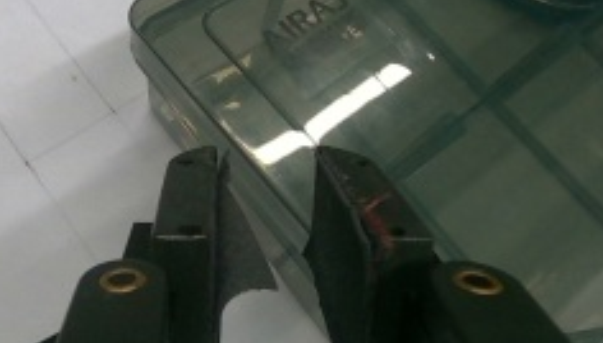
Give the depth of the point at column 542, row 131 relative to the camera.
Answer: ~19.9 cm.
Give the depth of the point at column 62, row 29 relative to the camera.
Answer: ~17.0 cm.
Give the depth of the point at column 425, row 142 relative to the camera.
Answer: ~18.6 cm.
Give the depth of the point at column 88, row 244 relative to the camera.
Answer: ~14.9 cm.
Give the depth of the point at column 537, row 244 relative to the camera.
Answer: ~18.3 cm.
Give the depth of the point at column 407, row 6 relative to the camera.
Answer: ~20.4 cm.
